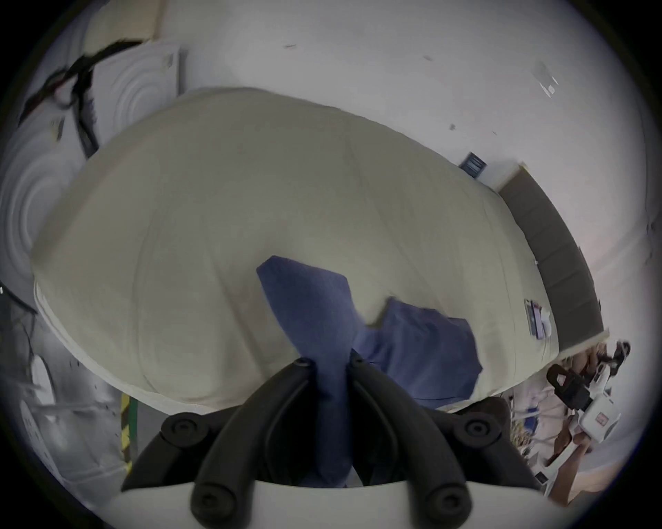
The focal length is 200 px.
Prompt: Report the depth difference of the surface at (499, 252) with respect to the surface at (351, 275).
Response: About 10.4 inches further away.

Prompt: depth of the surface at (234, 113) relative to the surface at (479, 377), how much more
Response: About 6.8 inches further away.

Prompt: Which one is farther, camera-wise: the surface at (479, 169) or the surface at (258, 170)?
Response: My answer is the surface at (479, 169).

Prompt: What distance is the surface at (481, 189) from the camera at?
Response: It's 34.6 inches away.

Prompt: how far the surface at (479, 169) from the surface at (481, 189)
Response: Best guess: 12.8 inches.

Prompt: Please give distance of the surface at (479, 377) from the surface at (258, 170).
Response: Looks like 26.6 inches.

